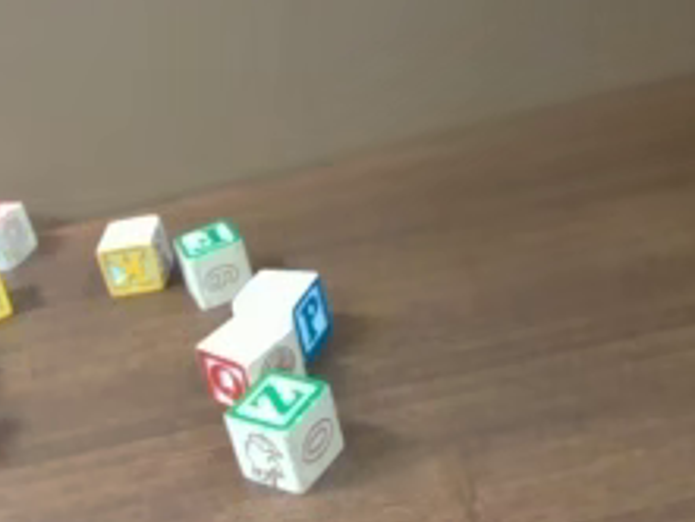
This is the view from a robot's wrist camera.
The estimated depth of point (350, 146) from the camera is 0.64 metres.
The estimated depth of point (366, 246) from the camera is 0.54 metres.
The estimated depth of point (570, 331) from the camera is 0.44 metres.
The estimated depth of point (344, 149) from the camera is 0.64 metres.
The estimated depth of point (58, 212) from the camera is 0.64 metres.
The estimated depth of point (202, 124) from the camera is 0.62 metres.
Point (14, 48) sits 0.59 metres from the camera.
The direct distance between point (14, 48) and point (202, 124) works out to 0.12 metres.
